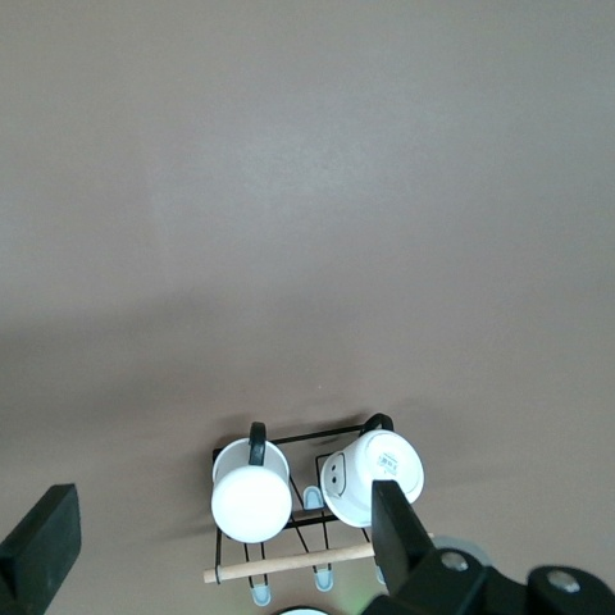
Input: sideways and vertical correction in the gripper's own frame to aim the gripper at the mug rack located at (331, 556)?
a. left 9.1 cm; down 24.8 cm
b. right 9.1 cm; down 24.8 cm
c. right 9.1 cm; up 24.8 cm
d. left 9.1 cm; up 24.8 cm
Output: b
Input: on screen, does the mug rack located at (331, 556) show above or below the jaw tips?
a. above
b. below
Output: b
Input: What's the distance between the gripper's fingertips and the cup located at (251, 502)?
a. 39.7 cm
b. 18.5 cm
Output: a
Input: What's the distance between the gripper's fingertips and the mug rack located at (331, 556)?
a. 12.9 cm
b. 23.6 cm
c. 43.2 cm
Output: c
